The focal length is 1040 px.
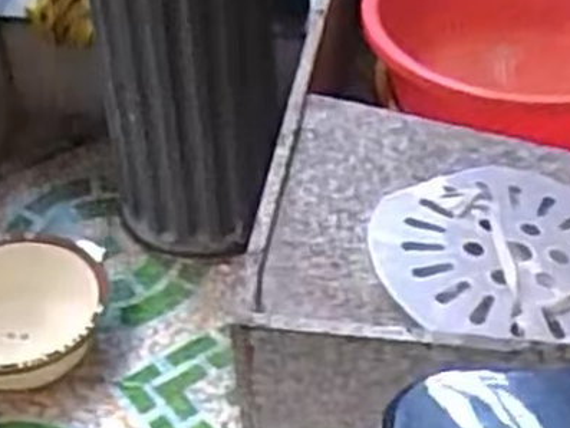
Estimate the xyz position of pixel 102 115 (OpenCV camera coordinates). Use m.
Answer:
(-0.414, -0.223, 2.345)

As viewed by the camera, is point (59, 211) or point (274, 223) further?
point (59, 211)

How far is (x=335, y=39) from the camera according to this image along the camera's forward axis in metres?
1.48

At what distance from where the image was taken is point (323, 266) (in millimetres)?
838

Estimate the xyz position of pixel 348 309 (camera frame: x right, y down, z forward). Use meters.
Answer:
(0.048, 0.073, 0.795)

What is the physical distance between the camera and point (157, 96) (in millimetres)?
2281

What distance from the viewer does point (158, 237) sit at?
2.10 m

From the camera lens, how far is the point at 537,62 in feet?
4.38

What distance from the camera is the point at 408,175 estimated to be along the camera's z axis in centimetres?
93.9

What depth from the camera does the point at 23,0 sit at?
2.49 meters

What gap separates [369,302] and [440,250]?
0.09m

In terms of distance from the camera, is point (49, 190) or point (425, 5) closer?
point (425, 5)

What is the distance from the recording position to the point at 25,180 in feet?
7.59

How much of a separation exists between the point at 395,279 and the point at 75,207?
147.5 centimetres

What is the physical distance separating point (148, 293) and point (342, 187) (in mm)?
1189

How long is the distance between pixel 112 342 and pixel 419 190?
3.703 ft

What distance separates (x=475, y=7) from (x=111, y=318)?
0.99 metres

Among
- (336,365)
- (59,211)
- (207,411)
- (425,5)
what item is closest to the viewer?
(336,365)

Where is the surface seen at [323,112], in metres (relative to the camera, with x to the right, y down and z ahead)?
(0.037, -0.096, 0.987)

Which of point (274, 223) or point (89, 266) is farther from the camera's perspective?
point (89, 266)

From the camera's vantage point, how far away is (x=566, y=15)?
142.6cm

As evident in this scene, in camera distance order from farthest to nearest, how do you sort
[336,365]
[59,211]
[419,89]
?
1. [59,211]
2. [419,89]
3. [336,365]

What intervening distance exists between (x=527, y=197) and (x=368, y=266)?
0.620 feet
